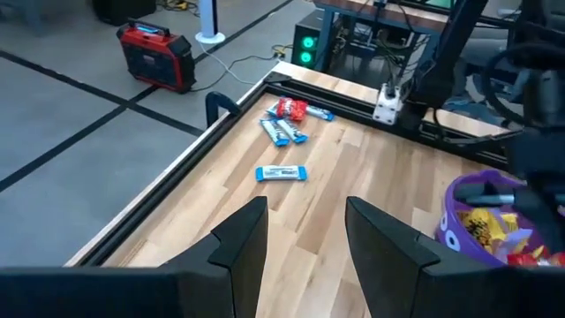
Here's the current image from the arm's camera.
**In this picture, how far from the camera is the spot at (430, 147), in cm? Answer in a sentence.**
From the viewpoint of this photo, the spot at (430, 147) is 66.7 cm away.

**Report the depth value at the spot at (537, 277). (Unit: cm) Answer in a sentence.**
The spot at (537, 277) is at a depth of 3.5 cm.

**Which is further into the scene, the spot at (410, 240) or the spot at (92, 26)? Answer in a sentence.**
Between the spot at (410, 240) and the spot at (92, 26), the one lying at greater depth is the spot at (92, 26).

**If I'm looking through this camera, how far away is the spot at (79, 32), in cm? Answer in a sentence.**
The spot at (79, 32) has a depth from the camera of 279.9 cm.

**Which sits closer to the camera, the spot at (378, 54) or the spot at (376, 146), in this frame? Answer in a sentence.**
Of the spot at (378, 54) and the spot at (376, 146), the lower depth value goes to the spot at (376, 146).

